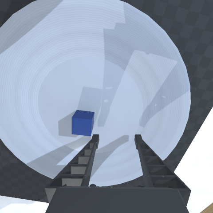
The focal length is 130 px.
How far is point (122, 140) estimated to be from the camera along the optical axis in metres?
0.194

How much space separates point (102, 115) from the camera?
180mm

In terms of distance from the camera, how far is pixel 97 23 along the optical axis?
128mm

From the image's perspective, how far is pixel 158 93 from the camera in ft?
0.512

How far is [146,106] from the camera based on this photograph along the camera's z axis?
0.170 metres

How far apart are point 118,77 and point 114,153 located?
0.120 m

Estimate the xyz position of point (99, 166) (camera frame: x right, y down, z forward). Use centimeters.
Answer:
(-1.2, 9.8, 20.7)

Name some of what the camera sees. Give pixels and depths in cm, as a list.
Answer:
- cube [82, 123]: 15.7 cm
- plate [88, 75]: 15.9 cm

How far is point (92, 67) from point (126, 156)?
0.467ft

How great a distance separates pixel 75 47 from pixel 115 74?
5.5 centimetres

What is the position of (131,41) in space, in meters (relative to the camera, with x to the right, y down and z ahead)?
(0.027, -0.069, 0.134)

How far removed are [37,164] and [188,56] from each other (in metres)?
0.260

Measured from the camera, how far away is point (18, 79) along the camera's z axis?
0.159 metres

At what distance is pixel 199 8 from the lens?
12.9 cm

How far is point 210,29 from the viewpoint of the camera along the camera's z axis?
0.136 m
